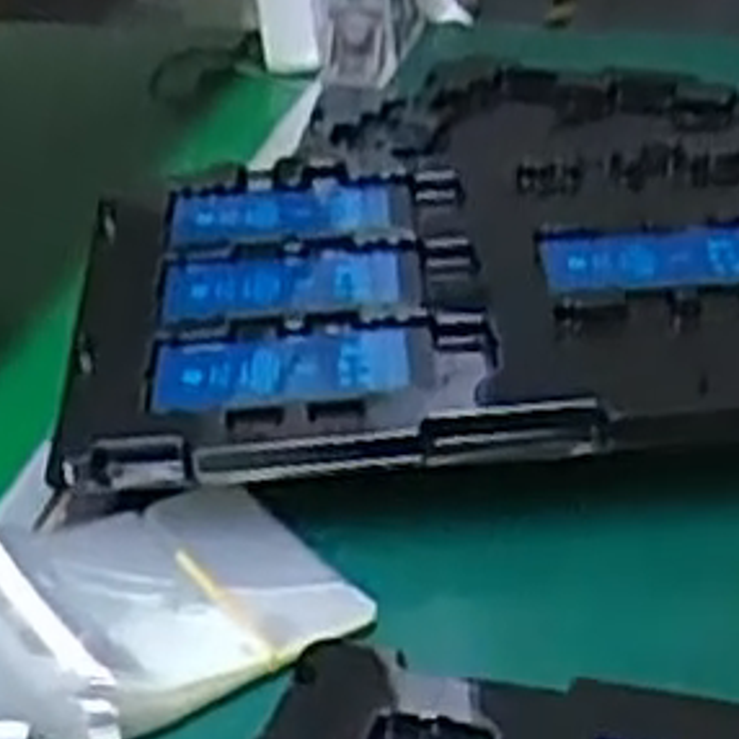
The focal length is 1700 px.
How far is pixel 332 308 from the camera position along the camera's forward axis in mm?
655

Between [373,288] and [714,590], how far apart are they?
0.194 m

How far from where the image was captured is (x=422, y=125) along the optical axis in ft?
2.745

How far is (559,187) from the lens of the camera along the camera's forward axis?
2.435ft

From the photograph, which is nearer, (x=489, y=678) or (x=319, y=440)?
(x=489, y=678)

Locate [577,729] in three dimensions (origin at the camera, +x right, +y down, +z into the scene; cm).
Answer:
(6.1, 10.5, 48.7)

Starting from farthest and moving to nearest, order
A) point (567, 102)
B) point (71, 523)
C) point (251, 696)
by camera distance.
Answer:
point (567, 102)
point (71, 523)
point (251, 696)

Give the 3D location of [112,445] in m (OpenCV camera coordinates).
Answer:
(-0.086, 0.026, 0.578)

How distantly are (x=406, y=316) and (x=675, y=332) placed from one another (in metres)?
0.101

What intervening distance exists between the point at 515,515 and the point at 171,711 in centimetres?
14.4

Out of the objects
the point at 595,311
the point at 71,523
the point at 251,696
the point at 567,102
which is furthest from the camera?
the point at 567,102

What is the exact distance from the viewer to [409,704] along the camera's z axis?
1.653ft

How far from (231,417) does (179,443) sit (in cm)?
2.4

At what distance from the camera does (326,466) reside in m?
0.578

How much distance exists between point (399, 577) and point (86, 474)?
4.34 inches

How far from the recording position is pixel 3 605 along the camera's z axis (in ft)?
1.655

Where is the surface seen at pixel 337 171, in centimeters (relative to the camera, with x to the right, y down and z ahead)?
(-1.4, -8.5, 75.3)

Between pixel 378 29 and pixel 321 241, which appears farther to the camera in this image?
pixel 378 29

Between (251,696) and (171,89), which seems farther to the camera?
(171,89)

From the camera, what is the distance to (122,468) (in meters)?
0.577

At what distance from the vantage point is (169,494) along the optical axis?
0.578m

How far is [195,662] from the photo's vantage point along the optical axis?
56.4 cm

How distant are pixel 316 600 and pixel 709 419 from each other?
14.7 cm
